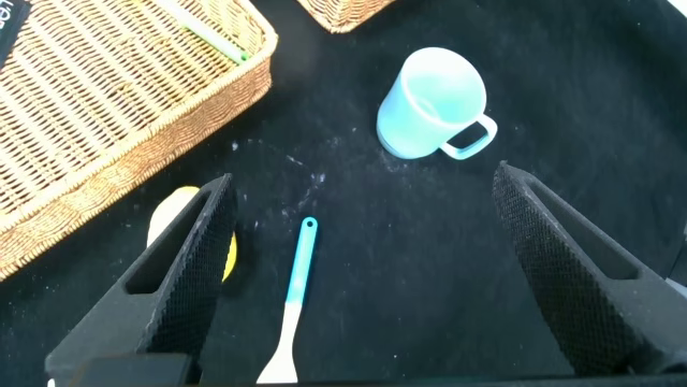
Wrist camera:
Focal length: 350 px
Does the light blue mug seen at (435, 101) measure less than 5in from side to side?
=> Yes.
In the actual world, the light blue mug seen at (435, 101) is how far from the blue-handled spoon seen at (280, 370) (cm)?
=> 28.9cm.
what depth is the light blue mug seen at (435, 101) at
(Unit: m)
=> 0.350m.
